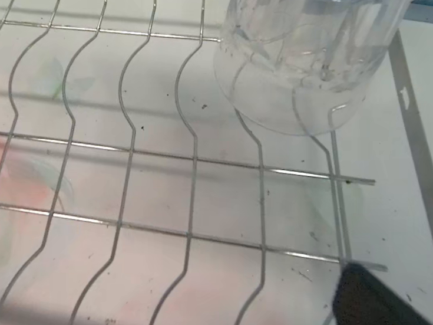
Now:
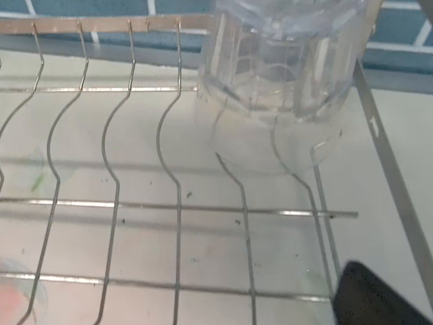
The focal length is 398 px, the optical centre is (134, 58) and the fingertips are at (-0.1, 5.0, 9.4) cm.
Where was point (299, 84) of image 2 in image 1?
[332, 47]
